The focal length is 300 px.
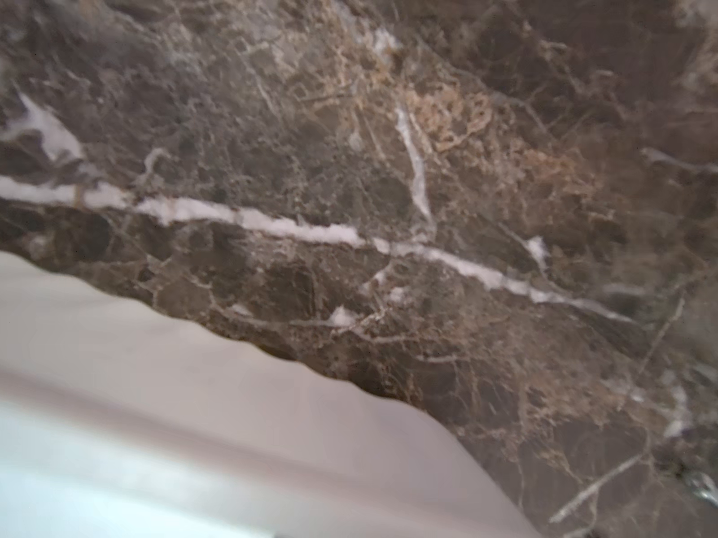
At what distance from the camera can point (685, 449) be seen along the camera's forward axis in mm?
118

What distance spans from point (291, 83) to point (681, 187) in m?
0.14

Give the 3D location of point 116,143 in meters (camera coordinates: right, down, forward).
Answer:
(-0.070, -0.034, 0.088)

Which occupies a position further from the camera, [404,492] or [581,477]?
[581,477]

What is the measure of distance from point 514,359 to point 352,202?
3.02 inches

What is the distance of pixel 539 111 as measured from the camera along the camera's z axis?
103 mm

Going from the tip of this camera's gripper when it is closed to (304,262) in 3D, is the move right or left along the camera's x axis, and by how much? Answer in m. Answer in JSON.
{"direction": "left", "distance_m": 0.019}

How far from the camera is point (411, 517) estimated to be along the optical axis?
0.08 metres

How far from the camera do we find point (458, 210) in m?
0.10

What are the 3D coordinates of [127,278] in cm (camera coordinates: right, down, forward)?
(-6.8, 0.3, 9.0)

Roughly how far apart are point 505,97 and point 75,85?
13.0cm

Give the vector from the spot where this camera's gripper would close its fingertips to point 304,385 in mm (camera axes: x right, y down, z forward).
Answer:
(-19, -16, 2)

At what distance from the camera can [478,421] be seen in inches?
4.19

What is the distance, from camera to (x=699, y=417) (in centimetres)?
11.8

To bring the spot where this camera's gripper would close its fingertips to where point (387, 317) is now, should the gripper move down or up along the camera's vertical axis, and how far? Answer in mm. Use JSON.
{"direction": "up", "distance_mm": 36}

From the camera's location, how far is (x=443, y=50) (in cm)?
9.8

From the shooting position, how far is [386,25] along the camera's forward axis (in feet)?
0.31

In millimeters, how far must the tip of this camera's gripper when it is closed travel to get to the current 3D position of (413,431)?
17

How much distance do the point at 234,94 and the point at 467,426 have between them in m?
0.13

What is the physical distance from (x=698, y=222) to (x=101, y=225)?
20.6 centimetres

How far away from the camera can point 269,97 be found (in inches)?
3.64

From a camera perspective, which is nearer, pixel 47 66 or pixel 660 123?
pixel 47 66

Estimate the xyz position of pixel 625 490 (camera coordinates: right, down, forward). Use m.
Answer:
(0.104, 0.080, 0.116)

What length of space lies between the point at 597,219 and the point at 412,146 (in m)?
0.07
